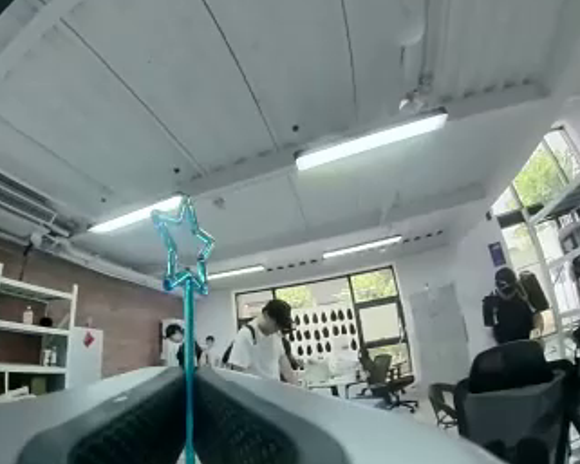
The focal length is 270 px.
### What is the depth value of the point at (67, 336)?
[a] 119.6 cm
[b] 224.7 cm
b

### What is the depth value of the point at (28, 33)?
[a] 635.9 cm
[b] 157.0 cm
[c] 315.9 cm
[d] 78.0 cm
d

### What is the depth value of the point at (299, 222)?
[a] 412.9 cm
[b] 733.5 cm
a

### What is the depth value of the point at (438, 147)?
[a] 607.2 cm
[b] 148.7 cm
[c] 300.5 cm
c

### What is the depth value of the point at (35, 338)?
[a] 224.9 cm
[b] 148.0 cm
a

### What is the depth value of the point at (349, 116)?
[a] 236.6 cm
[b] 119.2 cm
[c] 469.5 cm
a

